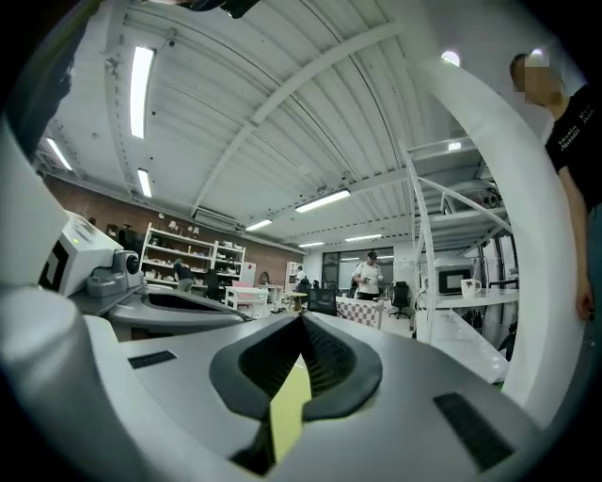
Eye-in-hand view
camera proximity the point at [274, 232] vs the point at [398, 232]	the point at [398, 232]
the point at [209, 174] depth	2.3 meters
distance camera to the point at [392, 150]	1.6 meters
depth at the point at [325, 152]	1.8 meters
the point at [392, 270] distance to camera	4.2 meters
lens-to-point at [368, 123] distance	1.3 meters
